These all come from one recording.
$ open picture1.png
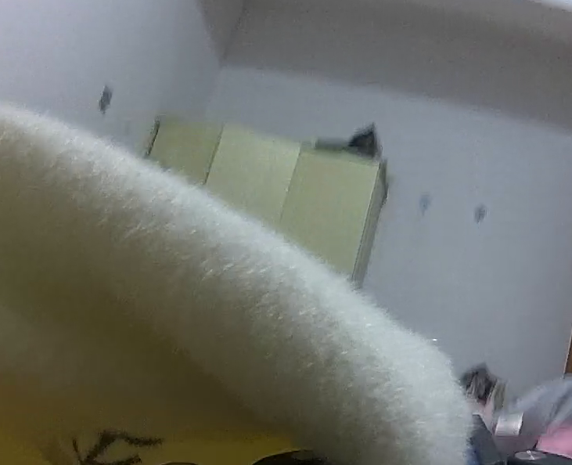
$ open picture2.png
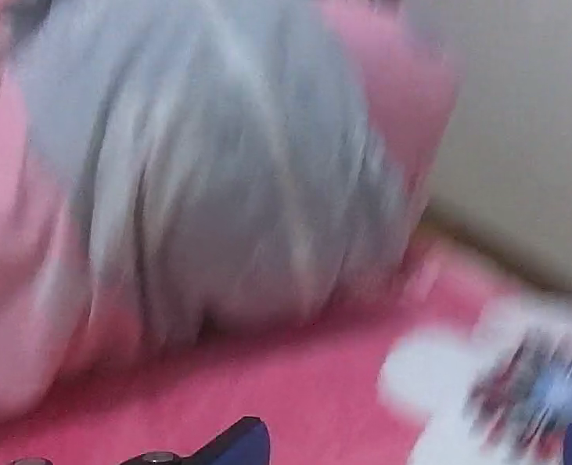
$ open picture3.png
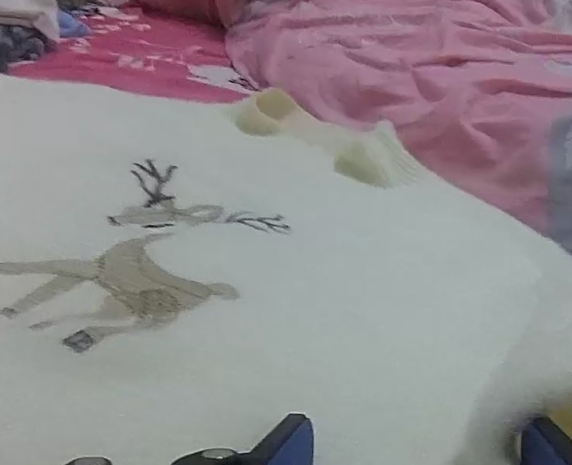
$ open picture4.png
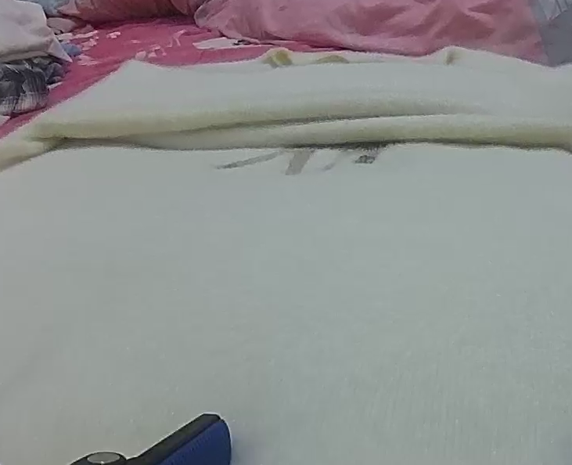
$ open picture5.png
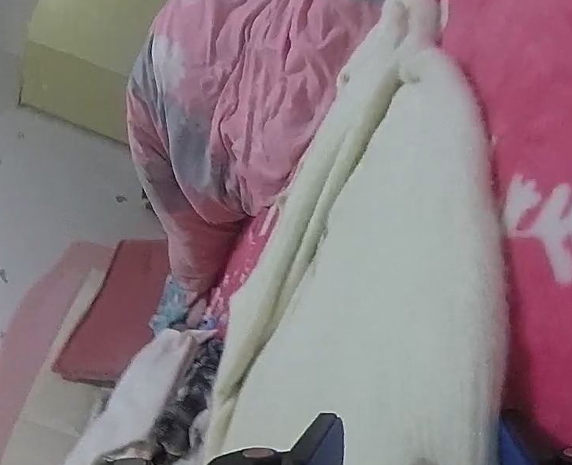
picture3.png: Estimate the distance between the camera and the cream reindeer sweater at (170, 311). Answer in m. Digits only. 0.22
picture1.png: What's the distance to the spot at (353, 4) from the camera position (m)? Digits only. 2.94
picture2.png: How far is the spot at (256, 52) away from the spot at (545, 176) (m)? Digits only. 1.13
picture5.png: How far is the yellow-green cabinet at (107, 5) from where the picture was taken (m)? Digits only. 2.27
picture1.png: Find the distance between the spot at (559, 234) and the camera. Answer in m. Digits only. 2.58
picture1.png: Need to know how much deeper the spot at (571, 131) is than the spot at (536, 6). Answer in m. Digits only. 0.52
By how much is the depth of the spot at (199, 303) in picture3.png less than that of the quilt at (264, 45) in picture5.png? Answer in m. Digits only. 0.61
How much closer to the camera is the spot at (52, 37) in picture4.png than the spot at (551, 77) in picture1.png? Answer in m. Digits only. 2.09
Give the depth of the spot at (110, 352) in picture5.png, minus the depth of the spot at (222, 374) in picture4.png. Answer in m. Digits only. 1.42
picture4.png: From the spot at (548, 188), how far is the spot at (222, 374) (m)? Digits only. 0.18
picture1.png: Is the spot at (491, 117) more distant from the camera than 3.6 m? No.
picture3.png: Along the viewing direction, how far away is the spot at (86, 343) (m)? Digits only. 0.19
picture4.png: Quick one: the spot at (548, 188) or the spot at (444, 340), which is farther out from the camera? spot at (548, 188)
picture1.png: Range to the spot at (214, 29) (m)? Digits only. 3.05
